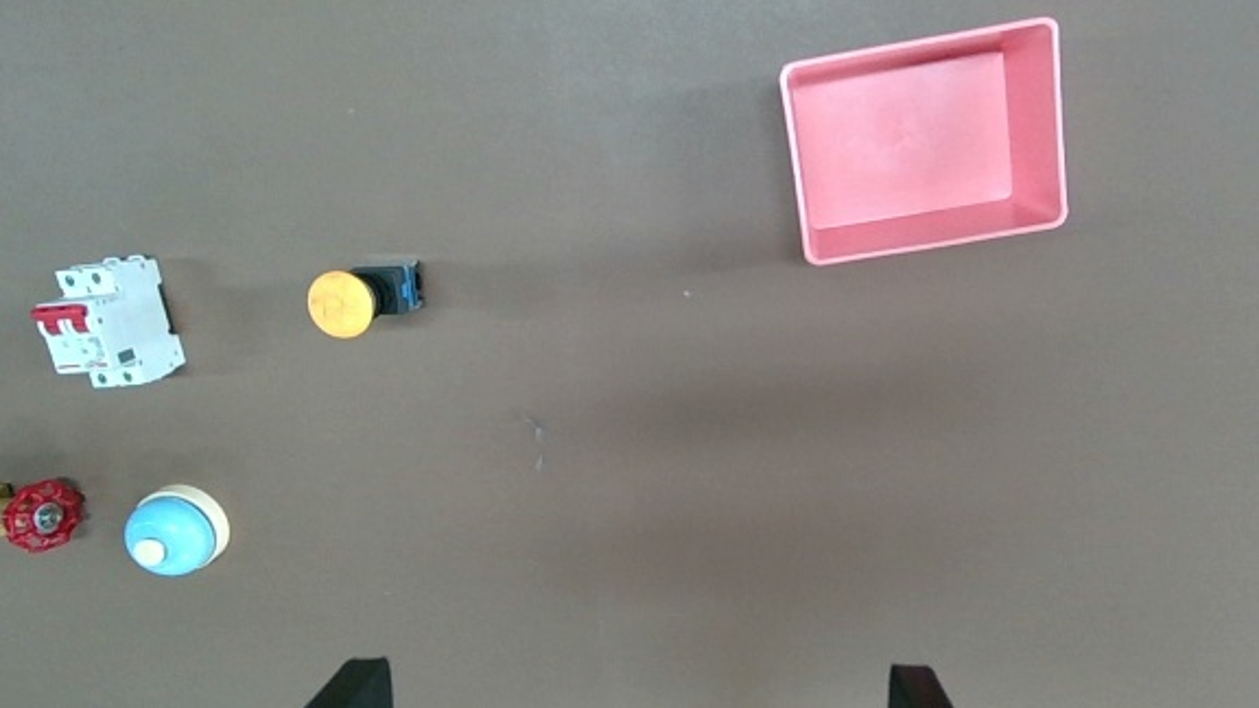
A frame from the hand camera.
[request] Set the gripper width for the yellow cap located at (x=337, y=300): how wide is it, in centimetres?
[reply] 3.9 centimetres
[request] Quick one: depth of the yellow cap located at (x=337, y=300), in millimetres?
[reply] 483 millimetres
